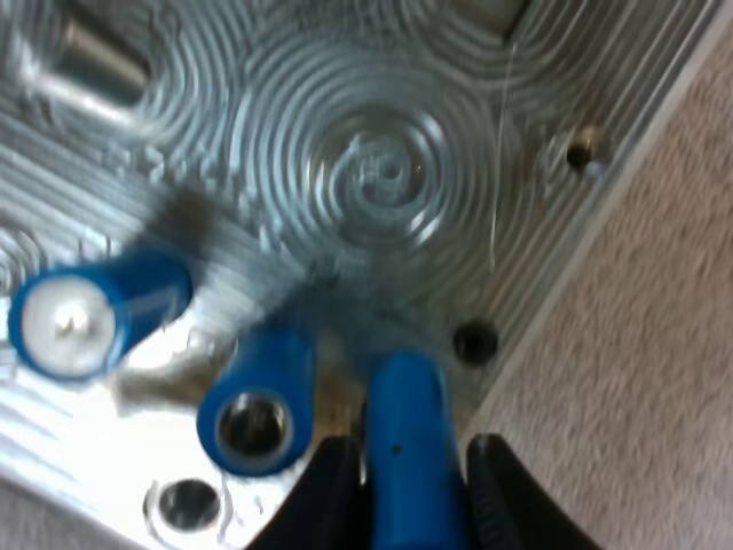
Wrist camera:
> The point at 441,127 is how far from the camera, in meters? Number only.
0.154
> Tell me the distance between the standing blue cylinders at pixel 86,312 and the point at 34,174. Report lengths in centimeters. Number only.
6.0
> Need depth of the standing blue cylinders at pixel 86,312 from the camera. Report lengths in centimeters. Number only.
10.5
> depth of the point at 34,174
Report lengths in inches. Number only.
5.9
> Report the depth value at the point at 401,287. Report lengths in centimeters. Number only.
15.7
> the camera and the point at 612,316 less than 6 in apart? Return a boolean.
False
